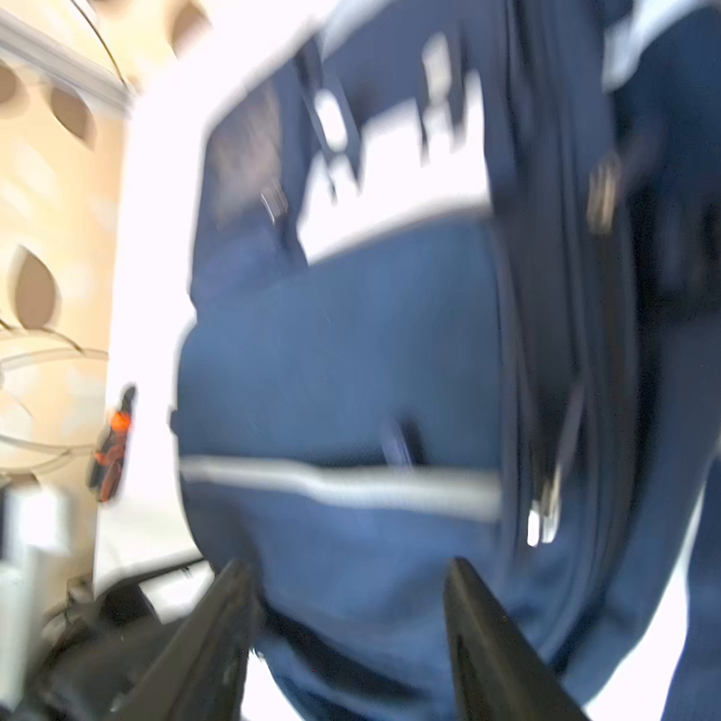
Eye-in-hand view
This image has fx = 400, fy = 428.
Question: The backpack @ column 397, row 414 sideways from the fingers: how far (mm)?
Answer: right by 23 mm

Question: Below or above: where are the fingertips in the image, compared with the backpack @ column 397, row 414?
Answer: below

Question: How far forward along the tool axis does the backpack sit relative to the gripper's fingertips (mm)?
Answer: 80 mm

